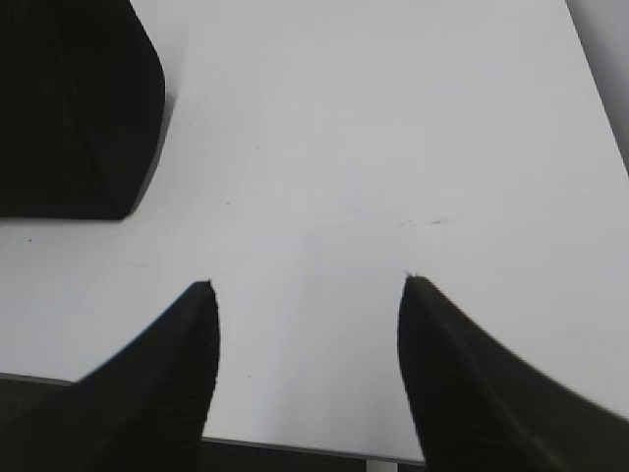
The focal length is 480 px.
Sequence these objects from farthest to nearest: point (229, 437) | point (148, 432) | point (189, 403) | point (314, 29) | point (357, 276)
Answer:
point (314, 29), point (357, 276), point (229, 437), point (189, 403), point (148, 432)

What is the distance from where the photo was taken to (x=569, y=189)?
425mm

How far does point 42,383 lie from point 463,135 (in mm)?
399

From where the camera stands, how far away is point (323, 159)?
1.432 ft

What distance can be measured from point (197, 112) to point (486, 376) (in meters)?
0.43

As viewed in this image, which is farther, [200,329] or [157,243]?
[157,243]

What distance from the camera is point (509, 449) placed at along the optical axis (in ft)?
0.21

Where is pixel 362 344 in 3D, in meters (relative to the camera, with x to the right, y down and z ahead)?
(0.033, 0.092, 0.350)

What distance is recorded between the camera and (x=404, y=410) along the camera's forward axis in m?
0.33

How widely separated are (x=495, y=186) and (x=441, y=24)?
0.22m

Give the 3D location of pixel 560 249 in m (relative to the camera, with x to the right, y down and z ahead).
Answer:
(0.198, 0.025, 0.394)

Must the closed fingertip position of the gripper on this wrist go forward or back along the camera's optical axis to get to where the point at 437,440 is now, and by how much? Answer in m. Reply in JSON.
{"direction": "back", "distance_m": 0.026}

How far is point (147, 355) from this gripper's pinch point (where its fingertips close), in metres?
0.05

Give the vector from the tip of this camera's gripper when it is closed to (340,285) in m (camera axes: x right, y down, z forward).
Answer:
(0.020, 0.027, 0.253)

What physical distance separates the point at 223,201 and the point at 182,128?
0.302 feet

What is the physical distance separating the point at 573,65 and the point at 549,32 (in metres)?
0.05

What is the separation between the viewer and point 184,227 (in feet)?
1.31

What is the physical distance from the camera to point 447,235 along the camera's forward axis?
39.8 cm

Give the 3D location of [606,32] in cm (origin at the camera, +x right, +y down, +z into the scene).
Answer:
(31.6, -20.2, 53.0)

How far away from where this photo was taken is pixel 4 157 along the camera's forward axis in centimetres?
36.2

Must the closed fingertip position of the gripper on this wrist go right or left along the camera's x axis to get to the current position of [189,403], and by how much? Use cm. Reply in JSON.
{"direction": "left", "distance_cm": 2.3}

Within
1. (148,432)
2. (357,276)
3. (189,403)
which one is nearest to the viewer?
(148,432)

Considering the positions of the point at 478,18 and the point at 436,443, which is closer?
the point at 436,443

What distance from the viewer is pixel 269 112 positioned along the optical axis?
0.46 metres

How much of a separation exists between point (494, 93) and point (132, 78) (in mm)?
338

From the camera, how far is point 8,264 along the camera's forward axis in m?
0.38

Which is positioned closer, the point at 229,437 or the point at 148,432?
the point at 148,432
